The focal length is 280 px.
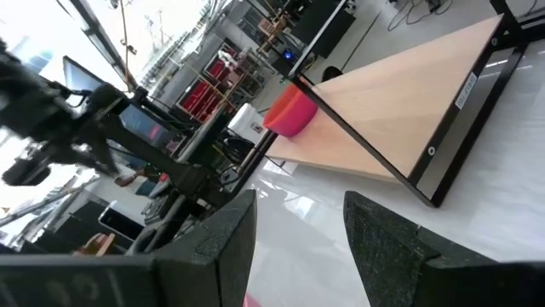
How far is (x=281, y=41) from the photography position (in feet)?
15.217

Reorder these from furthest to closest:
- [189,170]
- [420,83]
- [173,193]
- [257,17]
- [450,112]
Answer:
1. [257,17]
2. [173,193]
3. [189,170]
4. [420,83]
5. [450,112]

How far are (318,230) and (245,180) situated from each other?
1.362 feet

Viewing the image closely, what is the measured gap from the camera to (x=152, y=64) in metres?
4.030

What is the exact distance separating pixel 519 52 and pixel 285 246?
0.375 metres

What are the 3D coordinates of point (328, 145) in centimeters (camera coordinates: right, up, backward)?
(7.8, 1.5, -41.2)

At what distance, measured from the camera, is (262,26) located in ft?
14.923

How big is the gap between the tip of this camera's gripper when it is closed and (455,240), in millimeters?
192

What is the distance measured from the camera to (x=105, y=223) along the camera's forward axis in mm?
1713

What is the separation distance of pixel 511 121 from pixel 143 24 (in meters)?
4.613

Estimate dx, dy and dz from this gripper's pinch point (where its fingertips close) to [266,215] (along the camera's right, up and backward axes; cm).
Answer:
(-2.8, -9.9, -43.6)

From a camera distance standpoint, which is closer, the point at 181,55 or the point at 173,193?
the point at 173,193

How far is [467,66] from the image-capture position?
0.270 metres

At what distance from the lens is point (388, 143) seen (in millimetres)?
295

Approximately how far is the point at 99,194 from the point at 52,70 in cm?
150.0

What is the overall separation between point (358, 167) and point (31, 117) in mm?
418

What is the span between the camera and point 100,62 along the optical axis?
3.417m

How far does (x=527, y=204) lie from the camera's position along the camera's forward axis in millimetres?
204

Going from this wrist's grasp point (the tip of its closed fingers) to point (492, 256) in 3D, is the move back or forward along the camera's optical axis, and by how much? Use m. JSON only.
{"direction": "forward", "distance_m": 0.092}

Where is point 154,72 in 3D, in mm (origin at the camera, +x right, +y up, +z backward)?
(-1788, 1216, -4047)

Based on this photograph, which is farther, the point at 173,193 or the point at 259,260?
the point at 173,193

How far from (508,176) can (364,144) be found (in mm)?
124

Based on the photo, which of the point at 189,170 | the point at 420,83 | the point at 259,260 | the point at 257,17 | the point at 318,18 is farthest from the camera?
the point at 257,17

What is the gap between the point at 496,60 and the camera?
311 mm

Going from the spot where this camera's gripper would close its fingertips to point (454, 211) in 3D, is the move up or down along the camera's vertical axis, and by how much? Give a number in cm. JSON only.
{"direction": "down", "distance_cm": 3.2}

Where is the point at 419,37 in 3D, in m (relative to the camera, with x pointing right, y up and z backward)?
(1.264, 1.041, -2.410)
